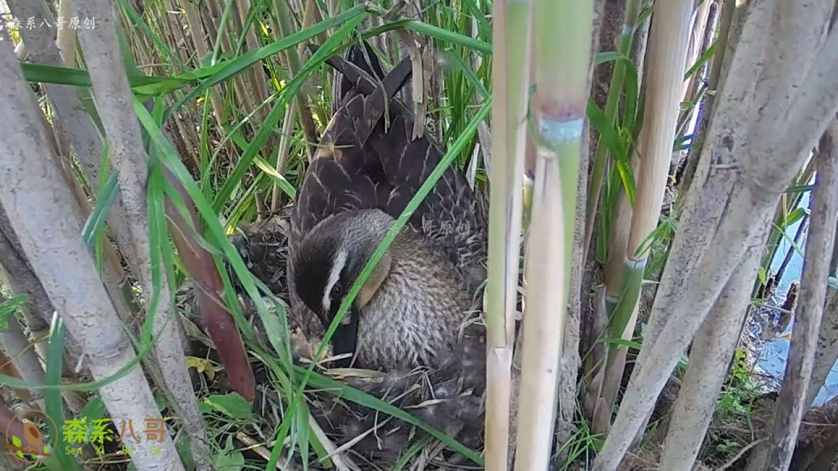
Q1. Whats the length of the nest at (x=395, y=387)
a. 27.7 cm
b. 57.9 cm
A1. a.

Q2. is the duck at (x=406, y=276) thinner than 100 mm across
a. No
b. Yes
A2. a.

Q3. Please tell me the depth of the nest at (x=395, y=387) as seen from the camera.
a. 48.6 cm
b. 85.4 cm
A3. b.

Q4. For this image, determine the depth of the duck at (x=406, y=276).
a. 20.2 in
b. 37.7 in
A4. b.

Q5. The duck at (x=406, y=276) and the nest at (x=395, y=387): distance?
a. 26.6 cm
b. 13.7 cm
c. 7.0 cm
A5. b.

